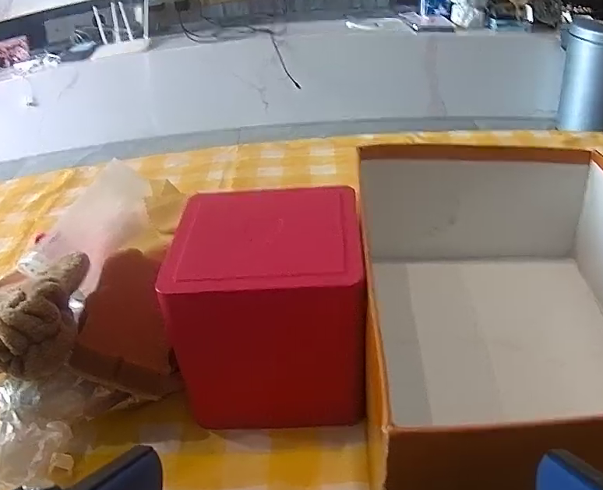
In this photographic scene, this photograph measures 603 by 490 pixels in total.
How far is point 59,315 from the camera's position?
323 millimetres

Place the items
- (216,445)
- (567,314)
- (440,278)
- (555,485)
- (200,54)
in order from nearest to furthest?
(555,485) < (216,445) < (567,314) < (440,278) < (200,54)

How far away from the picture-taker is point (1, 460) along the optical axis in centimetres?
30.6

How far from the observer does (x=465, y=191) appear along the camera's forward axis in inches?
18.80

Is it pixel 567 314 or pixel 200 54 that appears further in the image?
pixel 200 54

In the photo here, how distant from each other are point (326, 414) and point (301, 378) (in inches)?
1.39

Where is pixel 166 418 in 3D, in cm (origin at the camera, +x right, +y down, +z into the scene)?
(-9.5, 11.7, 38.3)

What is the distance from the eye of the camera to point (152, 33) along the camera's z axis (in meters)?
1.933

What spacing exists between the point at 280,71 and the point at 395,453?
1711 millimetres

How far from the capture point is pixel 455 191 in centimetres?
47.8

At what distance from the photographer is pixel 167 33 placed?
6.277 feet

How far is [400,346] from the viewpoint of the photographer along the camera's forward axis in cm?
42.7

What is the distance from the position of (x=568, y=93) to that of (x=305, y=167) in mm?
1399

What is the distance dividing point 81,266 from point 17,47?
198.7 centimetres

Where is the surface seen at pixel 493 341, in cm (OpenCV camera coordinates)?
(14.6, 7.2, 42.3)

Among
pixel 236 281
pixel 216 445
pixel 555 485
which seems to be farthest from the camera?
pixel 216 445

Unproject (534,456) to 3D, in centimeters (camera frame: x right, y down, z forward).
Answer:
(10.3, 9.3, 23.1)

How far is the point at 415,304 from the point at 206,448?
20.5 cm

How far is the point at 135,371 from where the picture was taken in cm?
34.6

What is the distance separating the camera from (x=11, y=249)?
1.959 feet

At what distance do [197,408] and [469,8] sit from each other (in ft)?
5.940

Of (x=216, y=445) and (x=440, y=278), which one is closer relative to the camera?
(x=216, y=445)
